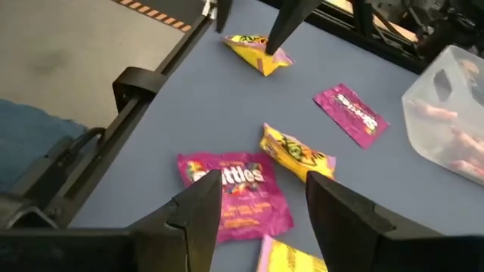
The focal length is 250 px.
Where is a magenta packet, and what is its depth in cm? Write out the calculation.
Pixel: (255, 216)
Endpoints: (220, 154), (252, 238)
Size in pixels = √((252 - 220)² + (238 - 154)²) = 90 px
Real size ≈ 6.9 cm
Distance = focal length × real size / size in pixels = 250 × 6.9 / 90 = 19.2 cm
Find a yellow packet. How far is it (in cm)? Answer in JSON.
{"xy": [281, 259], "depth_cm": 16.7}
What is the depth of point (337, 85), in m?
0.321
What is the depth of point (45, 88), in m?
1.082
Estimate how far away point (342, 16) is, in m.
0.412
